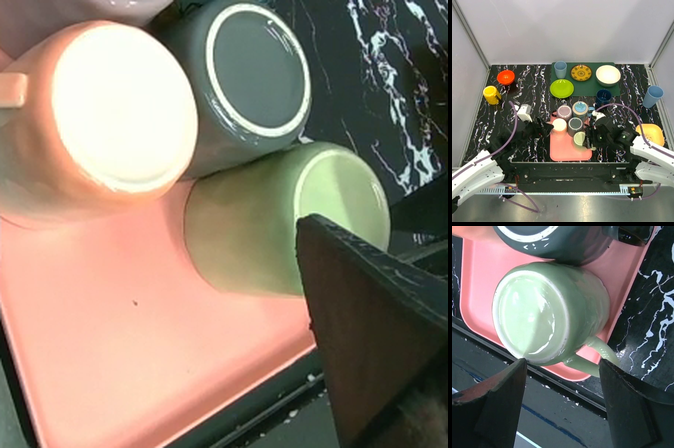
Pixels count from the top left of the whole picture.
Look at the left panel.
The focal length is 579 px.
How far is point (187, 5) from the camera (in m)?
0.318
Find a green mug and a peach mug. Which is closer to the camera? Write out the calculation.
Green mug: at (281, 226), depth ≈ 28.9 cm
Peach mug: at (119, 108), depth ≈ 23.7 cm
Depths: 23.7 < 28.9
Closer: peach mug
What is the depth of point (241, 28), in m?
0.291
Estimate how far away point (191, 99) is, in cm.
26.1
